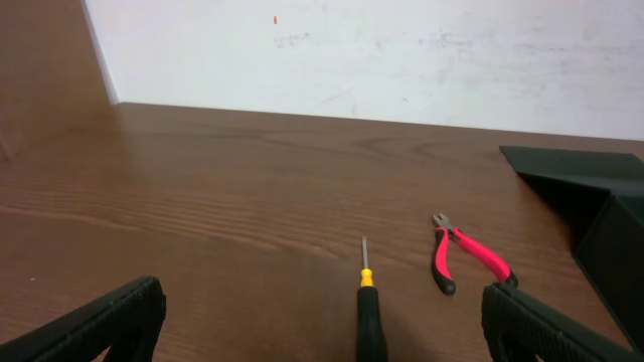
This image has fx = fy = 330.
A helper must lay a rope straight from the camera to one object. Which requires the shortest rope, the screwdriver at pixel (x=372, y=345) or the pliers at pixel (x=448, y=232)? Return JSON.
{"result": "the screwdriver"}
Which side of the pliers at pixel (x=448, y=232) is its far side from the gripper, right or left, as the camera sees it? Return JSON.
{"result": "right"}
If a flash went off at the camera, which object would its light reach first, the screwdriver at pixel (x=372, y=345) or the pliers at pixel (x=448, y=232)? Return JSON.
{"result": "the screwdriver"}
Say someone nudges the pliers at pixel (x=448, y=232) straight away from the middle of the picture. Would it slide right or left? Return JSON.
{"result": "right"}
